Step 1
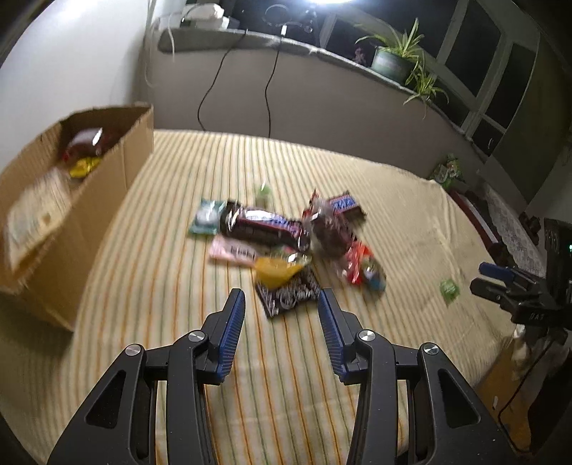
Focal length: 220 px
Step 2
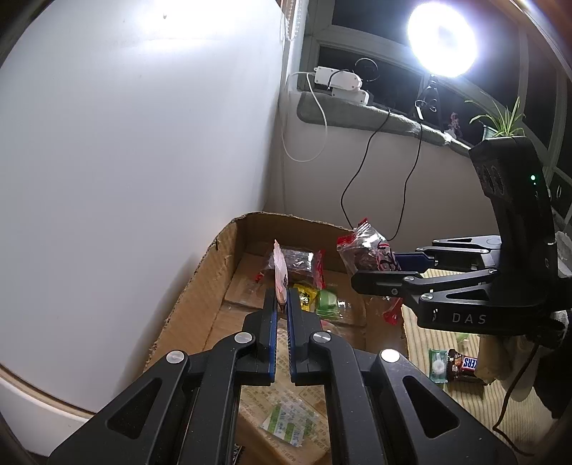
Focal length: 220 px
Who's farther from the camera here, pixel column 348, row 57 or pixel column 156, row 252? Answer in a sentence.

It would be pixel column 348, row 57.

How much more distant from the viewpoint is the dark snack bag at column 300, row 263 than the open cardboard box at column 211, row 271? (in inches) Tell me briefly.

by 1.2 inches

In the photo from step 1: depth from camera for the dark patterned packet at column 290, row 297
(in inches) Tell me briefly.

About 6.2 inches from the camera.

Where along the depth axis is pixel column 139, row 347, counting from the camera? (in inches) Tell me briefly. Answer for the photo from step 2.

Estimated at 5.2 inches.

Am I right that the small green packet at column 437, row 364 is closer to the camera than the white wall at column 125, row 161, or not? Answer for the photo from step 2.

Nope

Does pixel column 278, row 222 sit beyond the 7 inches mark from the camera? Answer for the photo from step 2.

Yep

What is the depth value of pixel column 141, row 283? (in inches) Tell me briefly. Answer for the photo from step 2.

5.4 inches.

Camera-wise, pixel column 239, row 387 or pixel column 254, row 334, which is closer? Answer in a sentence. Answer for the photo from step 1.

It's pixel column 239, row 387.

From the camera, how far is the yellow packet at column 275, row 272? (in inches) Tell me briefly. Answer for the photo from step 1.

6.2 inches.

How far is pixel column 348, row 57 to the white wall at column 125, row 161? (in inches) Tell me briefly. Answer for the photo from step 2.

67.9 inches or so.

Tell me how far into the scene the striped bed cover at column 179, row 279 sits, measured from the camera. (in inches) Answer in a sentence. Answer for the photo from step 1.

The depth is 5.8 inches.

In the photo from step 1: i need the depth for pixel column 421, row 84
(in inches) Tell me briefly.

Somewhere near 16.7 inches.

